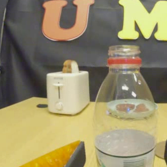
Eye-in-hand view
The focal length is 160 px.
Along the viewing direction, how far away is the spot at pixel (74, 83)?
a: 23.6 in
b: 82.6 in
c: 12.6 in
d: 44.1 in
a
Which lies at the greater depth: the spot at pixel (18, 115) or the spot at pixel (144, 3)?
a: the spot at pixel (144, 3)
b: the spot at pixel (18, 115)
a
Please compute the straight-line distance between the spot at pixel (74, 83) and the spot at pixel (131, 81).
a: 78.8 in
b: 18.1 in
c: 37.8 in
b
